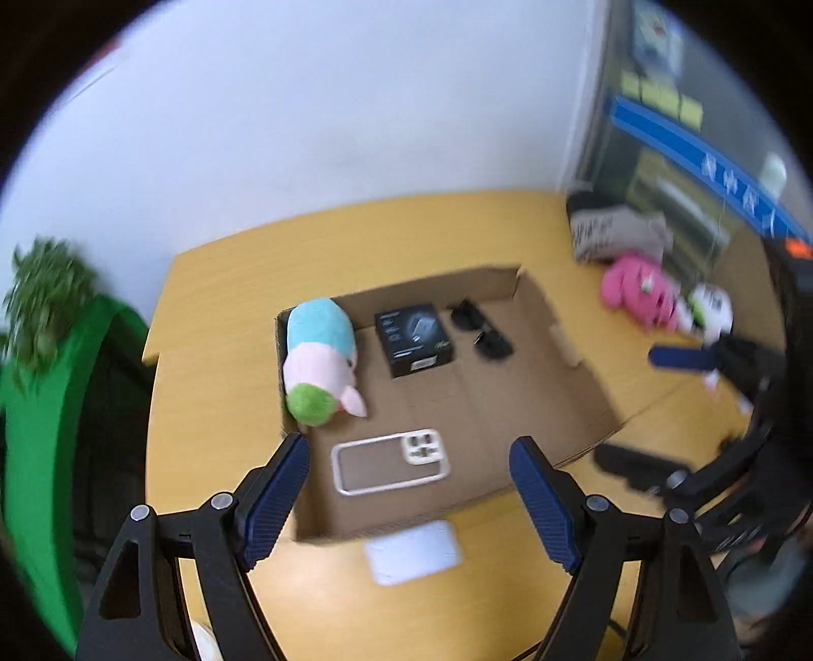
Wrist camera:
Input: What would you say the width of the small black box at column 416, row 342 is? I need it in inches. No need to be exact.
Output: Roughly 4 in.
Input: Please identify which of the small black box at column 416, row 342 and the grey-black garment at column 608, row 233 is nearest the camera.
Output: The closer one is the small black box.
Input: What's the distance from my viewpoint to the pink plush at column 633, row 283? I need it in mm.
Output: It's roughly 534 mm from the lens.
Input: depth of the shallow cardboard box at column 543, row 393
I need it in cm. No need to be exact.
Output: The camera is 47 cm from the shallow cardboard box at column 543, row 393.
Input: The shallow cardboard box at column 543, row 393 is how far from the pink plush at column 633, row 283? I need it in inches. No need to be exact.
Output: Somewhere around 14 in.
